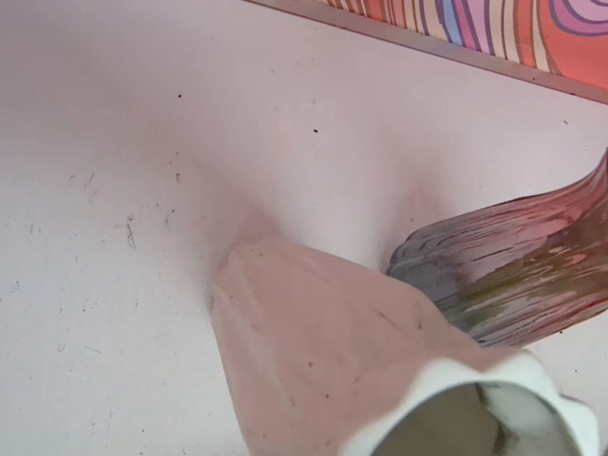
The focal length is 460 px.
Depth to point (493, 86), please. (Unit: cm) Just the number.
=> 47.5
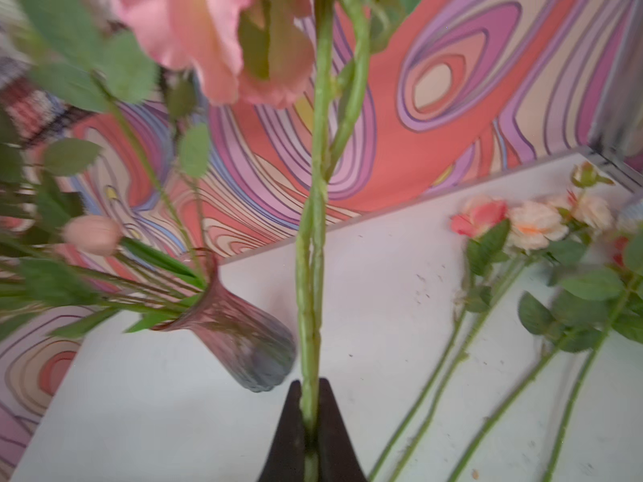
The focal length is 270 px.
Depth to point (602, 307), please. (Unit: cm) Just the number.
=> 30.4
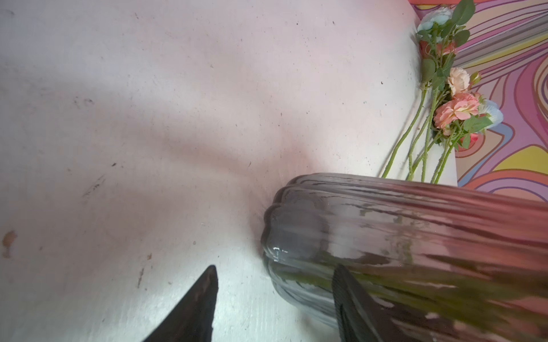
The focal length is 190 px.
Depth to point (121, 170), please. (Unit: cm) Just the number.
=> 11.1
